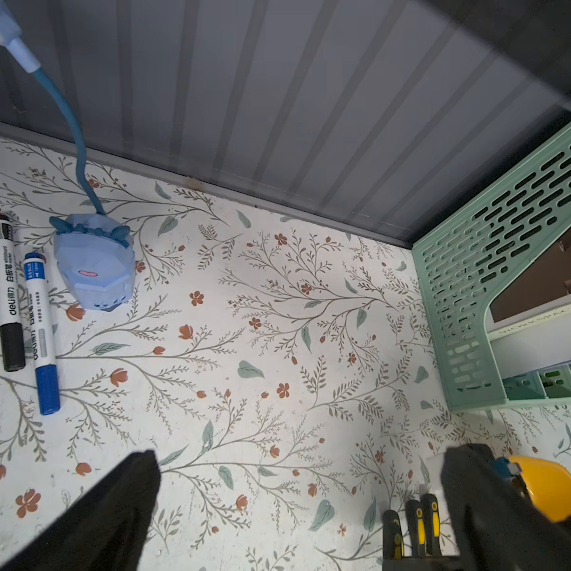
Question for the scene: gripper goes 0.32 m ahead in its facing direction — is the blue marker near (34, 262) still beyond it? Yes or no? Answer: no
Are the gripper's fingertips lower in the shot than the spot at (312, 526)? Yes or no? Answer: no
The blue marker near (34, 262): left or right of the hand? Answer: left
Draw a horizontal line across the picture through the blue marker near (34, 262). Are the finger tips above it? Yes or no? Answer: no
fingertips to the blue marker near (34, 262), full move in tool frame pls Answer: left: 0.244 m, down: 0.030 m and forward: 0.215 m
